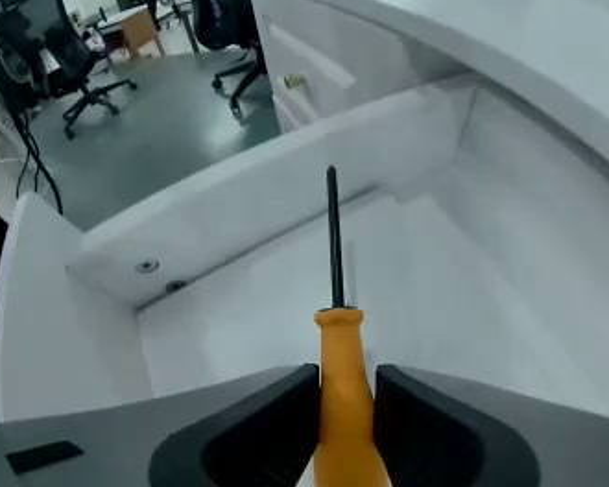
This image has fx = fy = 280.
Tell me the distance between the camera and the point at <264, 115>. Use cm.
139.0 centimetres.
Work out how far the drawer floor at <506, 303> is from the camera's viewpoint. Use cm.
14.5 centimetres from the camera.
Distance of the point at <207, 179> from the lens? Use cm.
Depth: 13.9 centimetres.
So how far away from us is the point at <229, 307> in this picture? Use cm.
The camera is 16.9 centimetres from the point at <229, 307>.
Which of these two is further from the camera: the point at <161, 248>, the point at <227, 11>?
Probably the point at <227, 11>.
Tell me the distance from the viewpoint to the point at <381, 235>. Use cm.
Close to 17.8 centimetres.
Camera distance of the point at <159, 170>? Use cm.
Looks like 130.5 centimetres.
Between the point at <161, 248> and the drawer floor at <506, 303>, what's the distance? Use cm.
~21.0 centimetres
